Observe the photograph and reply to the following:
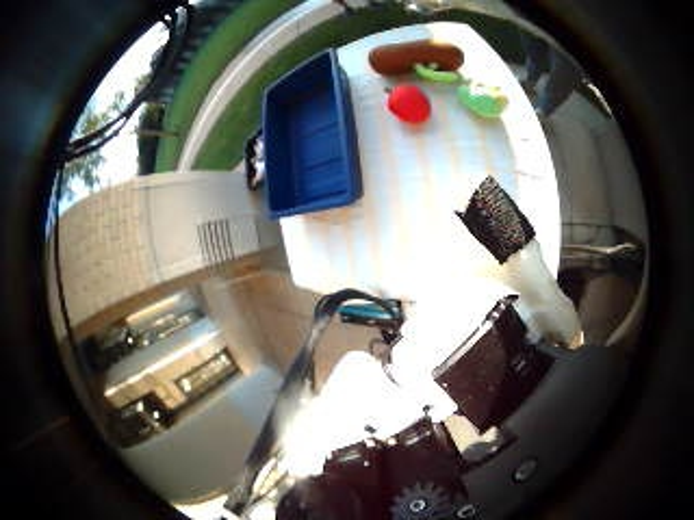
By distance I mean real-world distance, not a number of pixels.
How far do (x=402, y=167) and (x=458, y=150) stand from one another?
0.119 meters

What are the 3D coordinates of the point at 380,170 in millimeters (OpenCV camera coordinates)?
(75, -184, 325)

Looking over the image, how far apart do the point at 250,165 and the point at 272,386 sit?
4137 mm

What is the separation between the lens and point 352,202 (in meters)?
0.276

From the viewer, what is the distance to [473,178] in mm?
238

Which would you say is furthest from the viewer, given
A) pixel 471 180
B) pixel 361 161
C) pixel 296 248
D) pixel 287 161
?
pixel 296 248

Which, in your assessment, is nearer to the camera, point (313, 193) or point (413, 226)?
point (413, 226)

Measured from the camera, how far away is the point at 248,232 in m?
1.388

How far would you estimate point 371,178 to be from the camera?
1.112 ft

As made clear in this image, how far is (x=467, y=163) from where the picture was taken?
0.776 ft

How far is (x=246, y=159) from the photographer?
1.284 meters

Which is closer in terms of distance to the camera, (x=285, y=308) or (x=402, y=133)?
(x=402, y=133)

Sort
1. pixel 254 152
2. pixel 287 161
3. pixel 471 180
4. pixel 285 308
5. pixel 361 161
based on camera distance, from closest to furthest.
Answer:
pixel 471 180 < pixel 361 161 < pixel 287 161 < pixel 254 152 < pixel 285 308

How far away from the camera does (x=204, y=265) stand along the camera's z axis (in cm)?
104.6

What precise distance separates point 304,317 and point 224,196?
5.121 feet

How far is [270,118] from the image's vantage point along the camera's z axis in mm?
340

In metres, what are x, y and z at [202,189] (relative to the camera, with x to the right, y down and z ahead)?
(-1.193, -0.554, 1.031)

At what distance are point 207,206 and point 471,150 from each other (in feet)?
5.361

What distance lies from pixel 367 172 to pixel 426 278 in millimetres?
266

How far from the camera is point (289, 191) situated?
427 mm

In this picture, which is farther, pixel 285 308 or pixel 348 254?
pixel 285 308

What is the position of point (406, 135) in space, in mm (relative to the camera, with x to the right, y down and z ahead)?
(124, -247, 277)

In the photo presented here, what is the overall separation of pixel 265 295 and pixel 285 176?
89.10 inches
